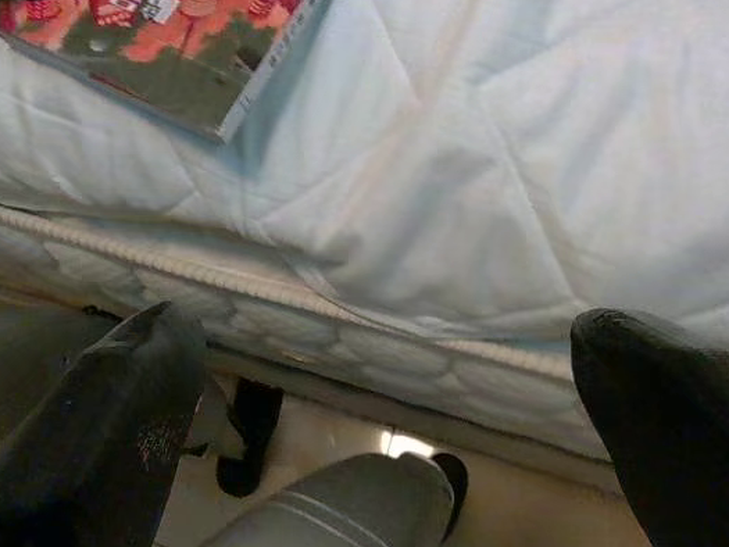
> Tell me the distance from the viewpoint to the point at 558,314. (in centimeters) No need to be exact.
23 centimeters
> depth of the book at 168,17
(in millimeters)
233 millimeters
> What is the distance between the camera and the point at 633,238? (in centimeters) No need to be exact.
20 centimeters
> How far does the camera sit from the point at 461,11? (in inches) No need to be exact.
8 inches
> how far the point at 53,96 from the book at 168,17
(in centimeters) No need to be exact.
7 centimeters
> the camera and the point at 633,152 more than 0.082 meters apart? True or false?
True
